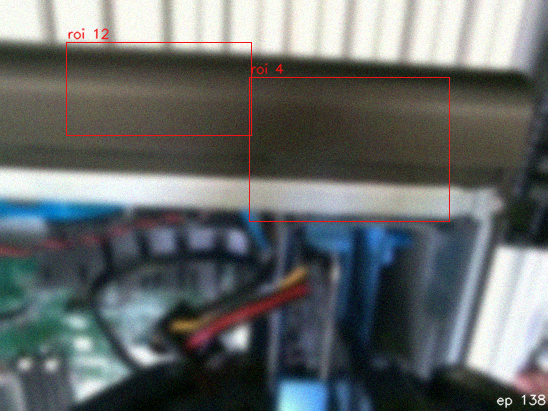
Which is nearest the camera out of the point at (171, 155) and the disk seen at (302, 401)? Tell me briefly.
It's the point at (171, 155).
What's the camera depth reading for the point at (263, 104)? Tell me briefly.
That's 12.8 centimeters.
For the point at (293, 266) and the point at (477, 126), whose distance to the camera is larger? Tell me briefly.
I'd go with the point at (293, 266).
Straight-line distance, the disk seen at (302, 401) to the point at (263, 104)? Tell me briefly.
Around 13.2 centimeters, point to point.
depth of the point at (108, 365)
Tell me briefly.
About 33.6 centimeters from the camera.
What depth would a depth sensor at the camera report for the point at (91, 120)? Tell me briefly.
Around 12.7 centimeters.
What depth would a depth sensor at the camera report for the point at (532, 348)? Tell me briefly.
I'd estimate 37.3 centimeters.
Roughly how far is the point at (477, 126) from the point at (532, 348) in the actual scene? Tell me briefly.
That's roughly 33.5 centimeters.
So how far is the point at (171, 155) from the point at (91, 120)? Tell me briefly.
Looks like 2.6 centimeters.
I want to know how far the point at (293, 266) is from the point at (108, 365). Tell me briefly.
Around 24.8 centimeters, point to point.
